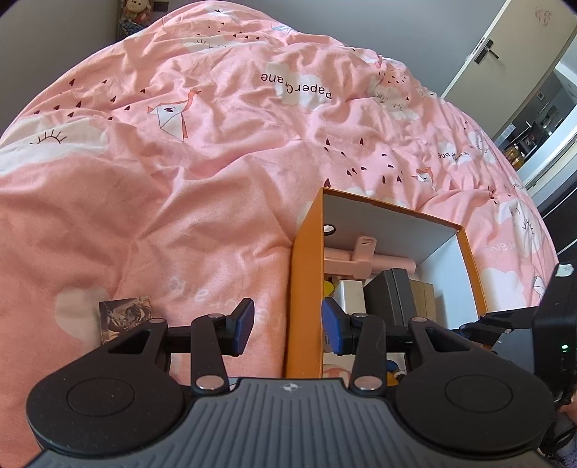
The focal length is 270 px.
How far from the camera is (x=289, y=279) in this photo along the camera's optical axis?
0.329 metres

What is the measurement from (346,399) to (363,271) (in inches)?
11.49

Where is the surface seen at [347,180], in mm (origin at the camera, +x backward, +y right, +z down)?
(-386, 87, -88)

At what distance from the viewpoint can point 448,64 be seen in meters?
1.461

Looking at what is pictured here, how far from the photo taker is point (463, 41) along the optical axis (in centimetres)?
126.1

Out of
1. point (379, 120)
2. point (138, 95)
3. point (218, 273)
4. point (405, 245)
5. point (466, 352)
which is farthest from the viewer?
point (379, 120)

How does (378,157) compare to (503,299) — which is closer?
(503,299)

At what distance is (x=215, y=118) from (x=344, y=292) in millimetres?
329

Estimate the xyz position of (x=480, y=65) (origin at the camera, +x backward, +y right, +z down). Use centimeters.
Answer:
(-132.9, 147.6, -134.3)

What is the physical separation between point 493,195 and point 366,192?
0.505m

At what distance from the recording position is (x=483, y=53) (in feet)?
4.051

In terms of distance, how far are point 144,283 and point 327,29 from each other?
6.496 feet

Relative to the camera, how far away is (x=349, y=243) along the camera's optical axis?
35.0 cm

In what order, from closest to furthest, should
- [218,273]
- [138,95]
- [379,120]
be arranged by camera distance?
[218,273] → [138,95] → [379,120]

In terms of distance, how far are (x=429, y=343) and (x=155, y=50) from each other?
70.1 centimetres

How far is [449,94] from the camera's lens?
5.346 ft

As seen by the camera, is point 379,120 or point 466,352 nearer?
point 466,352

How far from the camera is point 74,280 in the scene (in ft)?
0.662

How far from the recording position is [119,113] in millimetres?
362

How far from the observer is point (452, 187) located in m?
0.554

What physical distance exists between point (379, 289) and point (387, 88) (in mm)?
706

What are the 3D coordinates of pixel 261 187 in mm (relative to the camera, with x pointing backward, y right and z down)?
(-336, -34, -67)

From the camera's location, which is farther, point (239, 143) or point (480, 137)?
point (480, 137)
